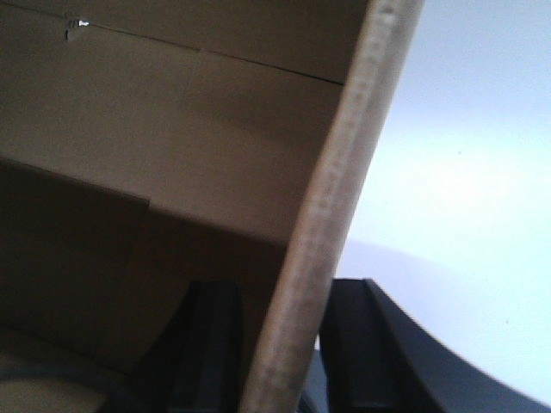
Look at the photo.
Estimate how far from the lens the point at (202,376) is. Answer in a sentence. From the viewpoint of this photo, the point at (202,376) is 7.6 centimeters away.
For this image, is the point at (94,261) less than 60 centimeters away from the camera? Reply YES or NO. YES
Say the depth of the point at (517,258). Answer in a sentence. The camera is separated from the point at (517,258) by 38.0 centimeters.
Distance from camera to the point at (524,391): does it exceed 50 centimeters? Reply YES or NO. NO
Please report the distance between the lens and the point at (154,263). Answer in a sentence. The photo places the point at (154,263) at a depth of 34.2 centimeters.
